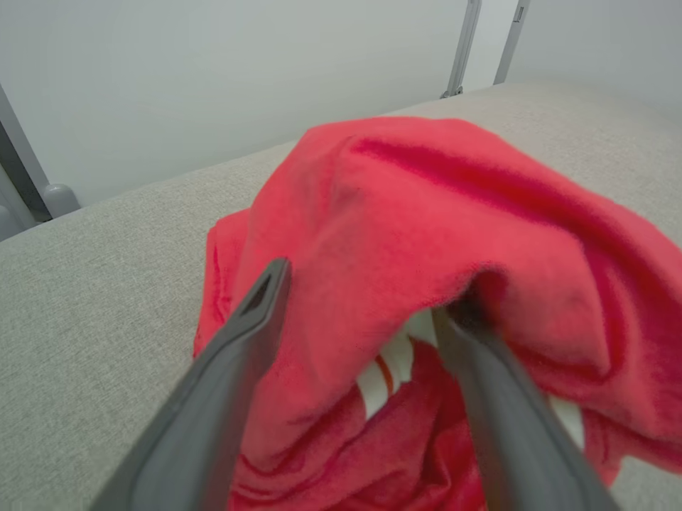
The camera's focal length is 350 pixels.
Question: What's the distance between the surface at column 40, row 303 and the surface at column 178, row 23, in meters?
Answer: Best guess: 0.470 meters.

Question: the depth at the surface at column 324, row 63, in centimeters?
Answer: Somewhere near 71.7 centimeters.

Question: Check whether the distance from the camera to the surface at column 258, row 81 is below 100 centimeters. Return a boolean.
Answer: True

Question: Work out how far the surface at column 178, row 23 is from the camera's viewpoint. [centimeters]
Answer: About 50.9 centimeters from the camera.

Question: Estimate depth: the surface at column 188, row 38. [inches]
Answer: Approximately 20.8 inches.

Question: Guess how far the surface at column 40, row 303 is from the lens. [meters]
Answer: Roughly 0.226 meters.

